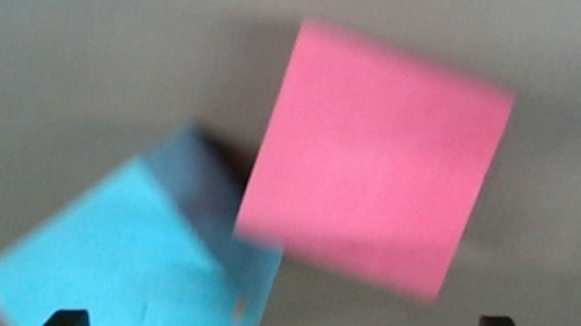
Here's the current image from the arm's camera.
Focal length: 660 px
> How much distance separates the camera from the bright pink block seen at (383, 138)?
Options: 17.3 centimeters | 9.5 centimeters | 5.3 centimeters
17.3 centimeters
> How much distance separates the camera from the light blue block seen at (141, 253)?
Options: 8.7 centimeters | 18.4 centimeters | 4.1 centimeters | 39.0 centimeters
18.4 centimeters
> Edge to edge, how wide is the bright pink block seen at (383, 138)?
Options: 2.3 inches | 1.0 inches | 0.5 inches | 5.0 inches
2.3 inches
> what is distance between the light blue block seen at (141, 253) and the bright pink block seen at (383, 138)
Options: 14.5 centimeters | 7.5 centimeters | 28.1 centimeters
7.5 centimeters
